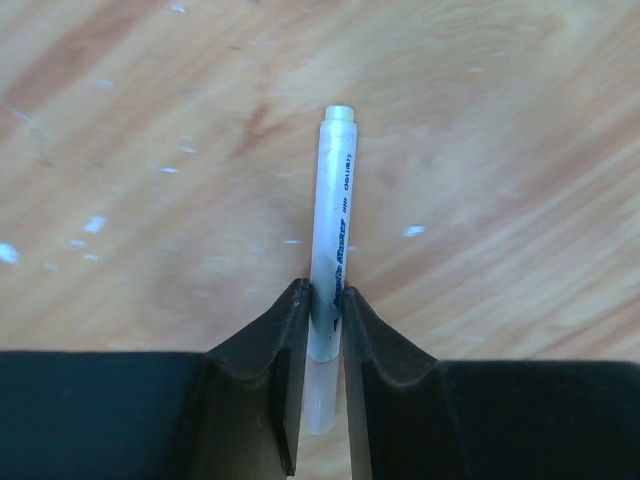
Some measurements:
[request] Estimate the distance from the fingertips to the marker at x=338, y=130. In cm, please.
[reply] Around 6.0 centimeters to the marker.
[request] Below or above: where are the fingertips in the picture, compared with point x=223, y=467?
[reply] The fingertips appear above point x=223, y=467 in the picture.
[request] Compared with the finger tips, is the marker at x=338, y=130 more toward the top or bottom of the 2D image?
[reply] The marker at x=338, y=130 is nearer the top of the 2D image than the finger tips.
